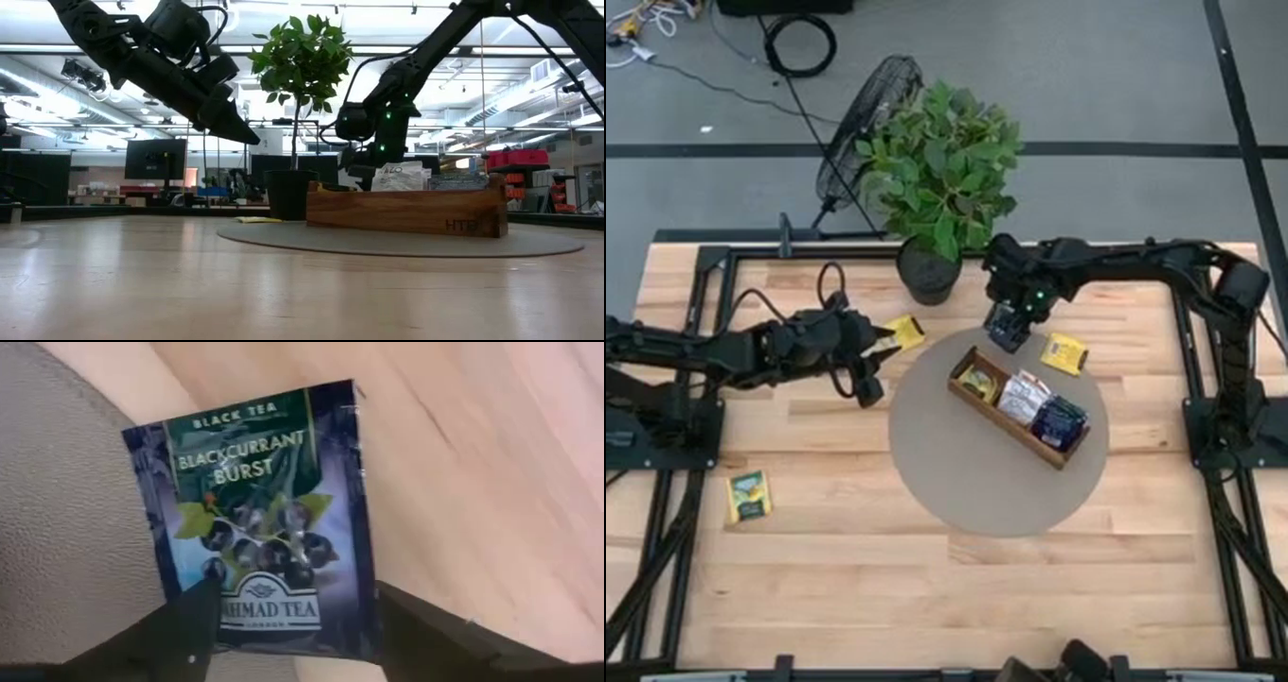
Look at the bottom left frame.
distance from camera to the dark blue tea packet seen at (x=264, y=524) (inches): 3.4
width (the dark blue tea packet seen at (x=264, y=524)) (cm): 5.7
